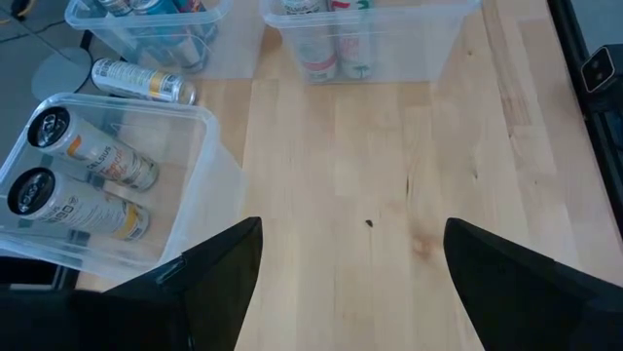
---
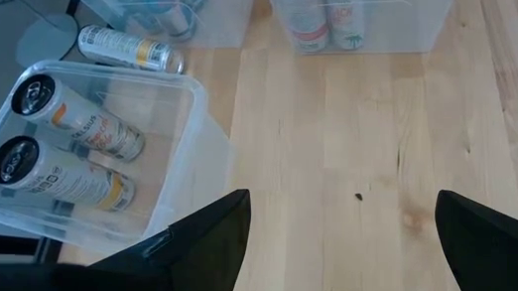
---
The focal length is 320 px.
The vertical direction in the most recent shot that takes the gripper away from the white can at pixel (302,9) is down.
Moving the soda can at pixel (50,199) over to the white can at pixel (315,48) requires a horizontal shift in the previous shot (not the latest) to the right.
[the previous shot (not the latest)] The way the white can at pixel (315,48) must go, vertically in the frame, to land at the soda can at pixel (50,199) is down.
